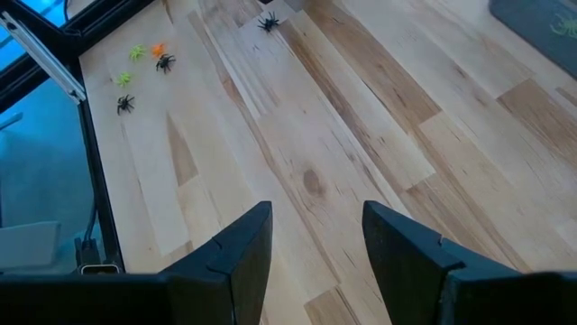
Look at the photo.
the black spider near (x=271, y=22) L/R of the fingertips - Left
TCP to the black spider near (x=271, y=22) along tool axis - 35.8 cm
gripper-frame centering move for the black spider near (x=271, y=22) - Left: 4.3 cm, up: 9.6 cm
